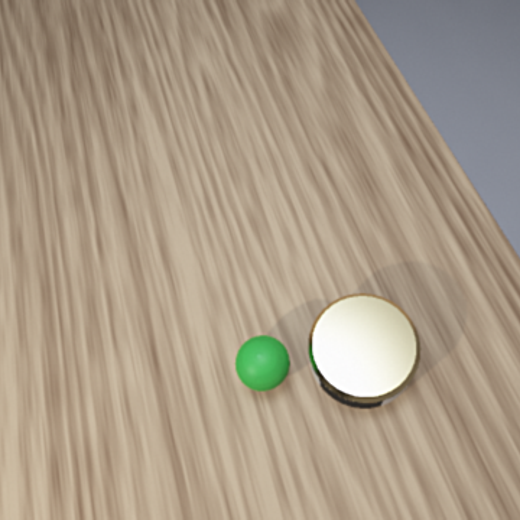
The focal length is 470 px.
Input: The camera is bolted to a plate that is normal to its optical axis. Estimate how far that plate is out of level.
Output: 28 degrees
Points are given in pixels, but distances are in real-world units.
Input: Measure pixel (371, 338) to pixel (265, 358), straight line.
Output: 8.2 centimetres
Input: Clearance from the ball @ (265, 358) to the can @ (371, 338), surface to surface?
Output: 1.5 centimetres
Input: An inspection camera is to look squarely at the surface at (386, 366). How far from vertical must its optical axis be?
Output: 0 degrees
